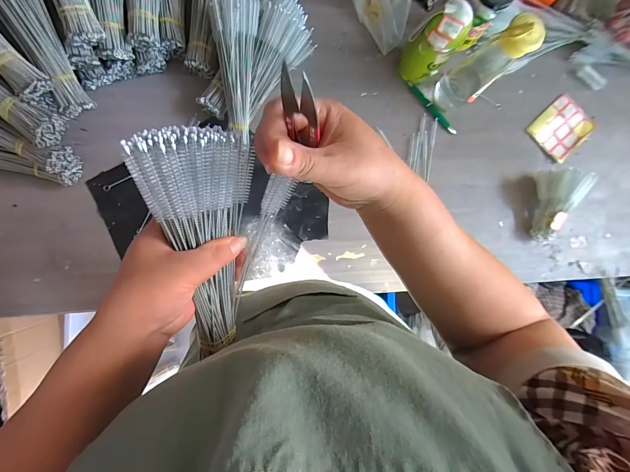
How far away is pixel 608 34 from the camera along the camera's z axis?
0.63 metres

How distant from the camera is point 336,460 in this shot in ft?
0.43

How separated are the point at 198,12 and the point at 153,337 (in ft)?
1.75

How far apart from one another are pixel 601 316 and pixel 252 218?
2.912 feet

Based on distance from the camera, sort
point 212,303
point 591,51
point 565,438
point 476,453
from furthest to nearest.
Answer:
point 591,51 > point 212,303 > point 565,438 > point 476,453

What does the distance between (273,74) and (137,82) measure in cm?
24.7

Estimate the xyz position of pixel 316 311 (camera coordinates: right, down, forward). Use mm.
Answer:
(1, 81, 332)

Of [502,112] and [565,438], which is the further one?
[502,112]

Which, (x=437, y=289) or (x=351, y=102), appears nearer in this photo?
(x=437, y=289)

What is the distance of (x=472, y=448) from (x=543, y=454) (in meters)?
0.04

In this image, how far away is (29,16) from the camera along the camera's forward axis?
0.41 metres

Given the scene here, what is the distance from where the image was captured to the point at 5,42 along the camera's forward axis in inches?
15.96

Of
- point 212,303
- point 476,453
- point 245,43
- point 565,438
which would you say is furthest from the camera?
point 245,43

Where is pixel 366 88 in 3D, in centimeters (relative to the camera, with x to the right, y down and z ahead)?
(9.9, -28.6, 60.1)

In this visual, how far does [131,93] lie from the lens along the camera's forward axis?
542 millimetres

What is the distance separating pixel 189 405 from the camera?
0.17m

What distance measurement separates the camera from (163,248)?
236 mm

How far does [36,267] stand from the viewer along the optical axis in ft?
1.69

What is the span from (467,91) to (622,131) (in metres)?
0.37

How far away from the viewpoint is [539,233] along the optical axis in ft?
2.04

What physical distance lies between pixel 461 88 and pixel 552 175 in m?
0.24

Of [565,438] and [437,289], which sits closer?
[565,438]

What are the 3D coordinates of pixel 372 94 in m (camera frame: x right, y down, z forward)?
(0.110, -0.275, 0.601)
